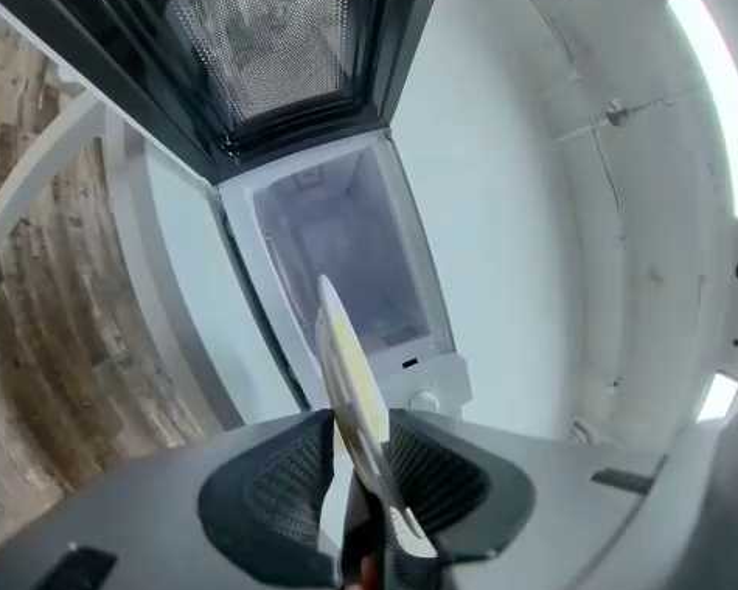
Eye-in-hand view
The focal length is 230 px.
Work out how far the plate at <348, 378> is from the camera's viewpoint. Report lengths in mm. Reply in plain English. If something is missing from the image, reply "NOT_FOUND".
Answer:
That's 109 mm.
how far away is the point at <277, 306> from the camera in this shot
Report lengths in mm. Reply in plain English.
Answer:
The depth is 292 mm.
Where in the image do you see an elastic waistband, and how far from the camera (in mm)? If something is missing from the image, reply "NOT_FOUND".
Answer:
NOT_FOUND
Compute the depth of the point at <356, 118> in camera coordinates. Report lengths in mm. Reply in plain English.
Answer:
Around 231 mm.
